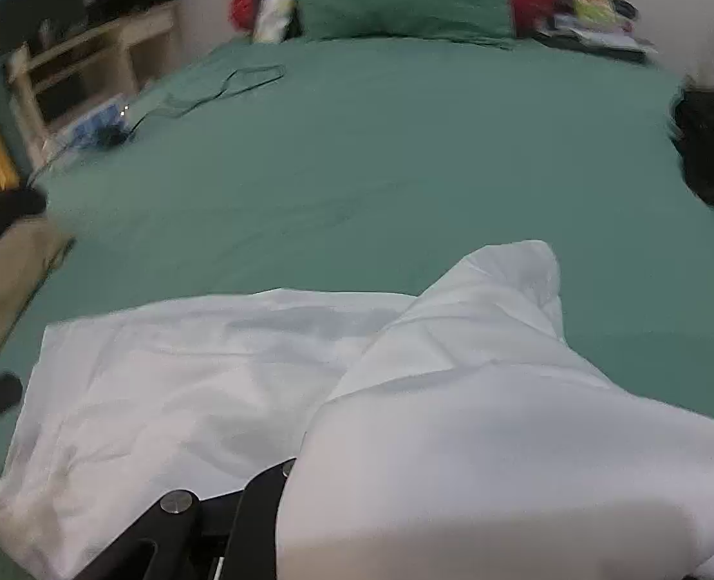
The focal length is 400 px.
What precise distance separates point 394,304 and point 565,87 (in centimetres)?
62.1

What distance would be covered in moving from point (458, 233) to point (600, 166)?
0.753 feet

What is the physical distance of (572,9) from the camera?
0.888 m

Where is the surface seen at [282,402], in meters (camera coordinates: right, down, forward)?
(-0.042, 0.062, 0.214)

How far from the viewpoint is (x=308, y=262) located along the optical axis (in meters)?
0.306

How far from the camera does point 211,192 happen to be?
1.331 feet

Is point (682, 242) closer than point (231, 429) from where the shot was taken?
No

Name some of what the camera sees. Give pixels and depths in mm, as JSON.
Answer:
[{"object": "white cloth", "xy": [484, 447], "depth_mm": 71}]

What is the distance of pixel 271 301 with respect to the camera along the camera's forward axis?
0.266m

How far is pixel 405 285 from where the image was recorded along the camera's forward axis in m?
0.280

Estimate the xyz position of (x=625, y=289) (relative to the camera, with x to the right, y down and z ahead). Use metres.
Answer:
(0.204, -0.001, 0.253)

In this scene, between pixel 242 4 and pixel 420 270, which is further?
pixel 242 4

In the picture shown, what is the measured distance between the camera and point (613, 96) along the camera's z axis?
0.571 meters

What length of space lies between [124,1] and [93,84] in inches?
16.61

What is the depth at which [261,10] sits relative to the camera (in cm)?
105.4

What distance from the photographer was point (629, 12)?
859 millimetres

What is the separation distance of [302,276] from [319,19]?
103.2 centimetres

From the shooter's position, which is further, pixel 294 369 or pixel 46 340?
pixel 46 340
